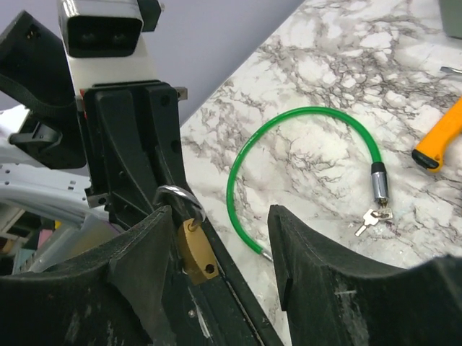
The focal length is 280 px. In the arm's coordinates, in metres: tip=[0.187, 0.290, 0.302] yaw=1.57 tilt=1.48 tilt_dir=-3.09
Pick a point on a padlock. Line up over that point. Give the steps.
Padlock: pixel (196, 249)
Spot straight below the gripper: (350, 299)
Error right in the picture ≈ -0.027 m
Error up in the picture ≈ -0.010 m (as if seen from straight overhead; perspective puts the point's pixel above the landing spot)
Picture right, in the arm's axes = (cos(yaw), sin(yaw)) = (cos(1.57), sin(1.57)) = (0.001, 1.000)
Picture up, in the arm's axes = (-sin(yaw), cos(yaw)) = (-1.000, 0.001)
Move = error right × picture right + error up × picture up = -0.027 × (0.001, 1.000) + (-0.010) × (-1.000, 0.001) = (0.010, -0.027) m
Goal = tip + move = (0.187, 0.290) + (0.010, -0.027) = (0.197, 0.263) m
Distance to move = √(0.010² + (-0.027)²) = 0.029 m
Lined up already (within 0.02 m)? 0.029 ≥ 0.02, so no
